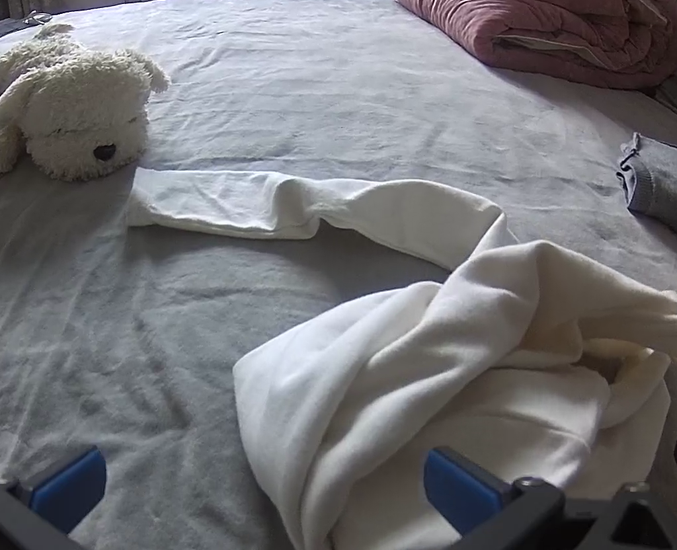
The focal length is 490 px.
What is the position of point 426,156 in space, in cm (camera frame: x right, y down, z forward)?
(9.0, -11.9, 48.1)

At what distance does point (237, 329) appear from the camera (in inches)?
11.10

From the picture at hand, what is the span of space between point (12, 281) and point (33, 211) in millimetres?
92

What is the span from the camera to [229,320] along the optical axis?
11.33 inches

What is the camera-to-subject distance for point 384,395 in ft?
0.581

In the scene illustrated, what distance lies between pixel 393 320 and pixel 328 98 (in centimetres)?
44.7

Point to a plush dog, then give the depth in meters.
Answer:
(59, 112), 0.369 meters

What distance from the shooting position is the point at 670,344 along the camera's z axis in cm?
21.4

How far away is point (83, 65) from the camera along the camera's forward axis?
1.228 feet

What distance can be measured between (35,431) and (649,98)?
1133 mm

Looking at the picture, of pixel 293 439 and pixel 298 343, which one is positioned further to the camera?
pixel 298 343

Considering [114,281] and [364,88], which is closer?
[114,281]

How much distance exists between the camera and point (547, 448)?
0.171 meters

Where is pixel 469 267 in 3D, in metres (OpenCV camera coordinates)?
(0.060, -0.004, 0.221)

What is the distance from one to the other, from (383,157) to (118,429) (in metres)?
0.348

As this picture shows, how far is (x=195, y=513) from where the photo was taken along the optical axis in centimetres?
19.4

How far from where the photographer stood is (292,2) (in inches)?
45.31

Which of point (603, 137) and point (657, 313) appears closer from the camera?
point (657, 313)
